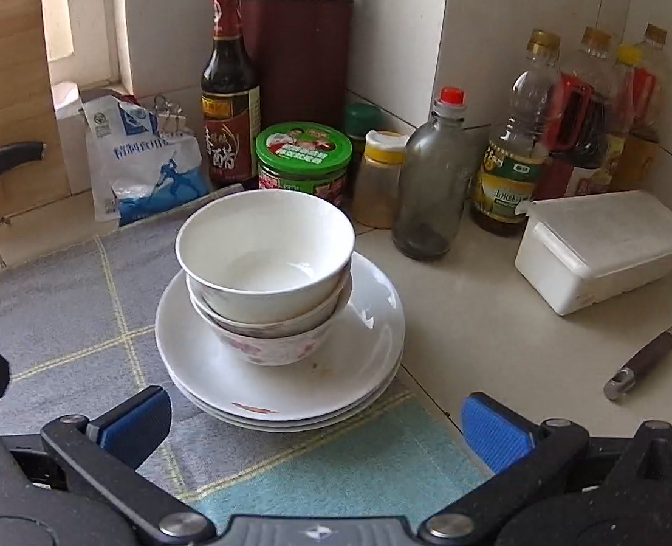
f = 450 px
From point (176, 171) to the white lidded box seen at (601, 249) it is 43 centimetres.
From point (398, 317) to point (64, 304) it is 29 centimetres.
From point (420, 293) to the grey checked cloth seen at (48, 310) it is 34 centimetres.
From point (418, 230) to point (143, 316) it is 26 centimetres.
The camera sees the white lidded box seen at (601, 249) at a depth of 35 centimetres.
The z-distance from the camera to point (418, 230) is 42 centimetres.
